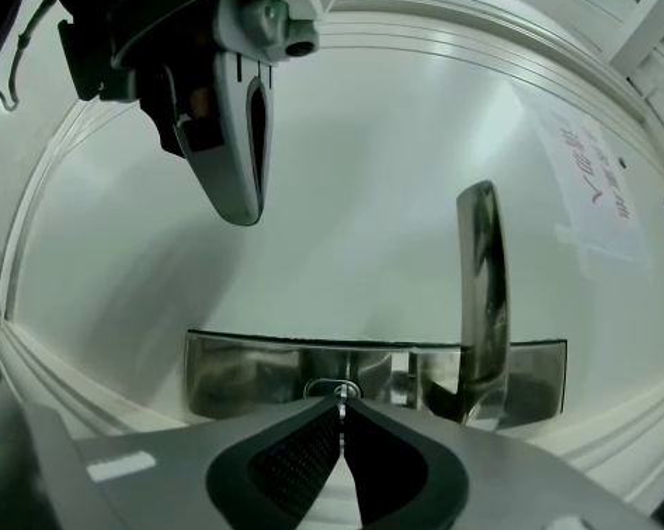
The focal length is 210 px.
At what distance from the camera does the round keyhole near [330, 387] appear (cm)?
12.5 centimeters

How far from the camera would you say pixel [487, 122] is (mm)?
196 millimeters

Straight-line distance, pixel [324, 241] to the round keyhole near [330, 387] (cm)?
10.9 centimeters

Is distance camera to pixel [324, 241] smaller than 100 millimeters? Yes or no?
no

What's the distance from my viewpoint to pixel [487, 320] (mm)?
76 millimeters

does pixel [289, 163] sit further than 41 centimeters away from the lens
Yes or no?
no

